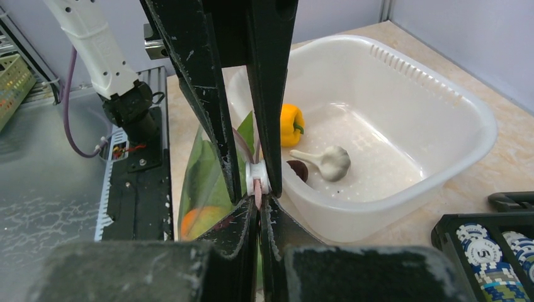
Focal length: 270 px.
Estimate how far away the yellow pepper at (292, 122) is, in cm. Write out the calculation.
True size: about 7.8 cm
Edges: (292, 104), (292, 146)
Size in pixels = 146 - 104 = 42 px
Distance from the camera = focal length * true size / size in pixels = 270 * 7.8 / 42 = 50.1 cm
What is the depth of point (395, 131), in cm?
49.8
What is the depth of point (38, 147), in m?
0.629
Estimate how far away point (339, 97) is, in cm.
58.8
